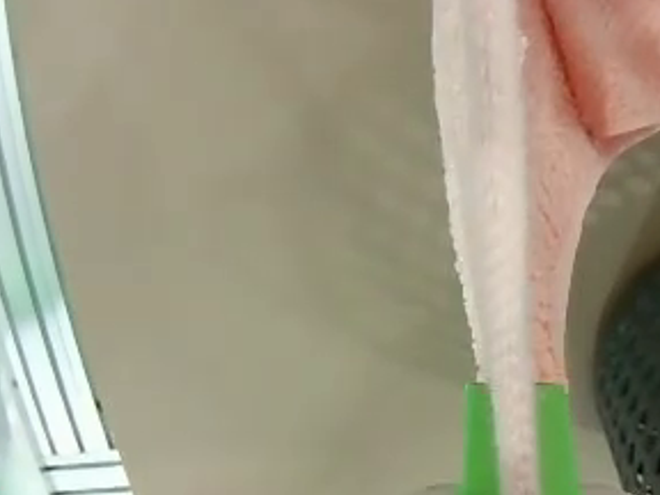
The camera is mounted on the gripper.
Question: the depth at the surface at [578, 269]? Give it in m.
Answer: Somewhere near 0.531m.

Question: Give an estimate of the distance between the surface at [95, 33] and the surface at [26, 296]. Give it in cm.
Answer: I get 29.5cm.

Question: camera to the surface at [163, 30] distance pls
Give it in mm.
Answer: Looks like 481mm.

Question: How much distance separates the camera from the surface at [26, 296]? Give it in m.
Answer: Roughly 0.690m from the viewpoint.

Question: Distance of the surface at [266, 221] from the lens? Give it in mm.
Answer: The depth is 521mm.

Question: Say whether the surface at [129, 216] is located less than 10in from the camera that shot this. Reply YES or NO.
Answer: NO

